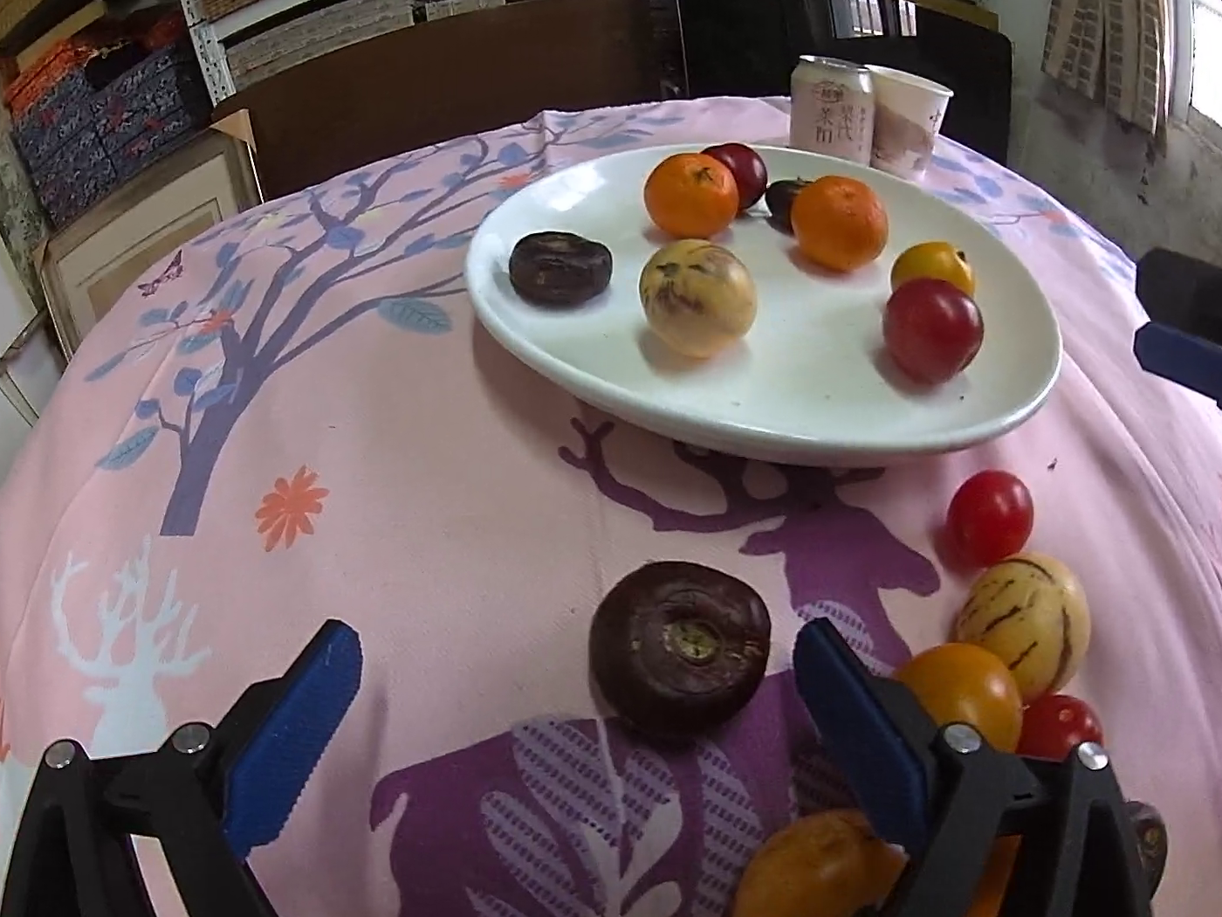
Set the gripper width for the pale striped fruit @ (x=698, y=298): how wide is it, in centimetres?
Around 4.0 cm across.

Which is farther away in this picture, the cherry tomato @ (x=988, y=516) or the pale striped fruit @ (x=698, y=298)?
The pale striped fruit is the farther one.

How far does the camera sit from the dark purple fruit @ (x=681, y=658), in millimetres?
I'd say 107 mm.

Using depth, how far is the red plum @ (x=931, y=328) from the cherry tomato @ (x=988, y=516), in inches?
It's about 2.6 in.

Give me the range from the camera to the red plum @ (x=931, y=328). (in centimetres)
14.4 cm, roughly.

